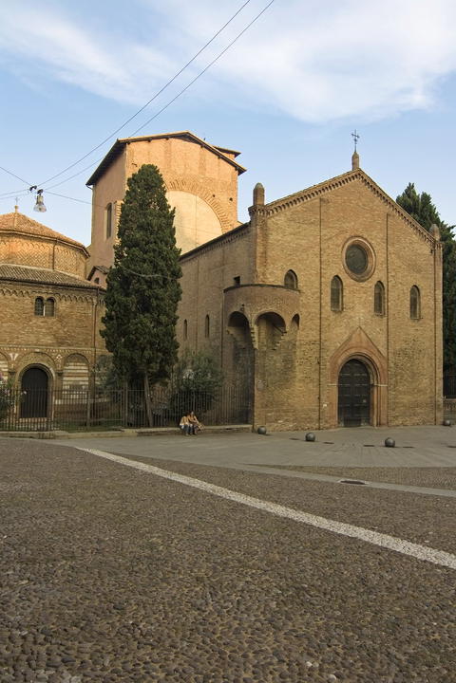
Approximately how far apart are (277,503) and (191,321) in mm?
20689

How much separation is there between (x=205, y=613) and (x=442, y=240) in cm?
3506

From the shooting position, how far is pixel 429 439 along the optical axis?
19359mm

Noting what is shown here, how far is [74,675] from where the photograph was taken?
2652 mm

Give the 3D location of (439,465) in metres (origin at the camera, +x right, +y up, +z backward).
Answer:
(5.16, -3.03, -12.62)

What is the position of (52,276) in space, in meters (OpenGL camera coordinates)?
(-9.67, 3.59, -28.52)

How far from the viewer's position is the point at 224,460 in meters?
12.5

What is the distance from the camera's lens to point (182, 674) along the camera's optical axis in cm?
268

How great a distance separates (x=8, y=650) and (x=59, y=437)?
49.2 feet

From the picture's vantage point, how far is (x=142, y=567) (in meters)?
4.34

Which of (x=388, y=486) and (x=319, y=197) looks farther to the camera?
(x=319, y=197)

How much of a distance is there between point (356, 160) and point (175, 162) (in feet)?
45.2

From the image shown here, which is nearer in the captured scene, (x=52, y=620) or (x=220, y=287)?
(x=52, y=620)

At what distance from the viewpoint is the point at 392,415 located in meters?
24.6

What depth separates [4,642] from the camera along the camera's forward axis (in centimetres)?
298

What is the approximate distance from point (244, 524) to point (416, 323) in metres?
22.3

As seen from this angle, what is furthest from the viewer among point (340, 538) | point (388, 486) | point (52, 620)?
point (388, 486)

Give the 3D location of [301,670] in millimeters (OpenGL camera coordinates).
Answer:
(394, -1760, -2762)

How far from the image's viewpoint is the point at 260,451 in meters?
14.7

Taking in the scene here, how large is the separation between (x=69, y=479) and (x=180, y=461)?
3844 millimetres

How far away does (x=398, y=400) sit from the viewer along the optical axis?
25.0m

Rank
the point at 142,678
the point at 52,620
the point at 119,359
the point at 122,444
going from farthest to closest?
the point at 119,359 → the point at 122,444 → the point at 52,620 → the point at 142,678

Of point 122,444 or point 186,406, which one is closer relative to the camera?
point 122,444
